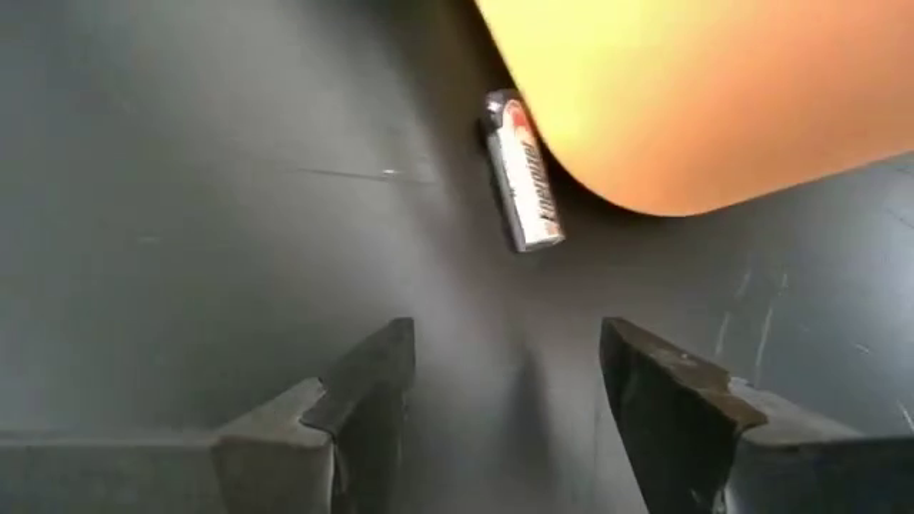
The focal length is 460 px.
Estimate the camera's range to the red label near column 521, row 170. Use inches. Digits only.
5.4
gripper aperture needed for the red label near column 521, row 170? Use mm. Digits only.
16
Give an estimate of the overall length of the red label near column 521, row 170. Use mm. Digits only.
50
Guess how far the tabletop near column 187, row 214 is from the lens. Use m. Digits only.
0.136
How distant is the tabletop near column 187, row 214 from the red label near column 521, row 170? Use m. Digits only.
0.100
